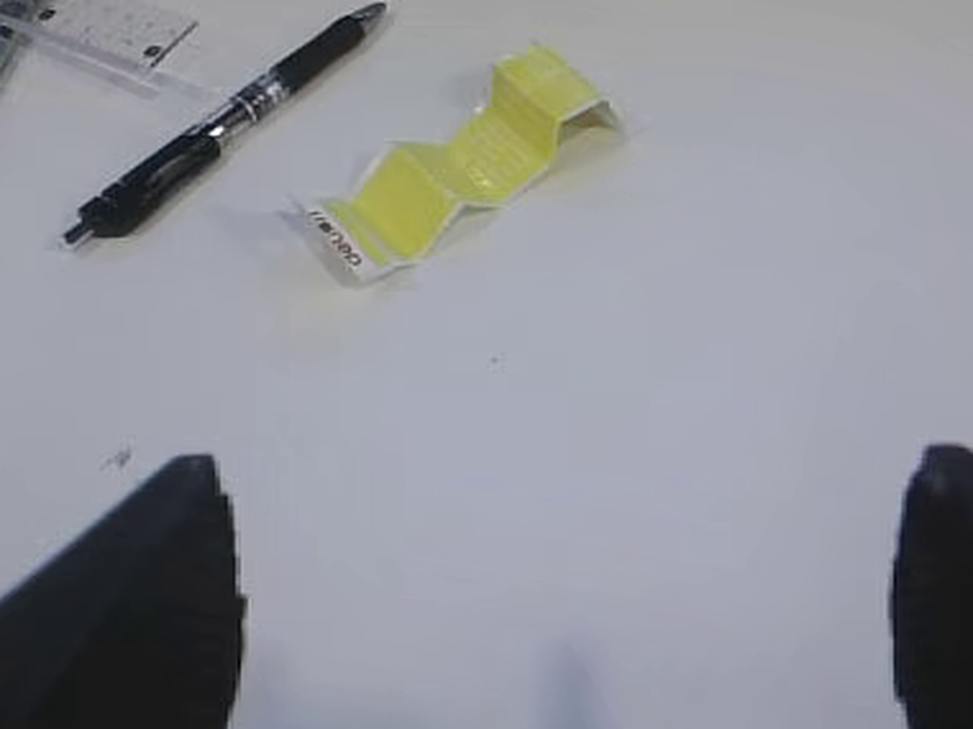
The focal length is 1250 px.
gripper approach offset of the paper at x=410, y=198 (inches) ... 11.3
the paper at x=410, y=198 lateral side vs the fingertips ... left
